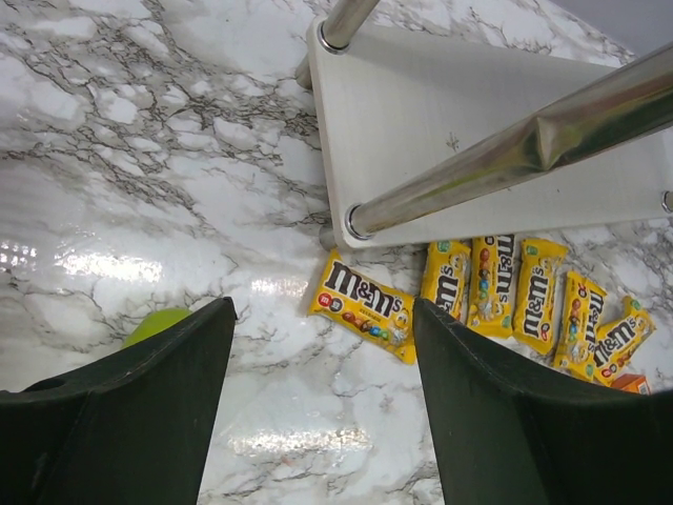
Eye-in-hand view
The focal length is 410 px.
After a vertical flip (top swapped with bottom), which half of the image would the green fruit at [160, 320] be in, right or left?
left
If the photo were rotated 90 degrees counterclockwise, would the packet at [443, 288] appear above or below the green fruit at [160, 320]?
above
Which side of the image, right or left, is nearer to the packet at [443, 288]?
right
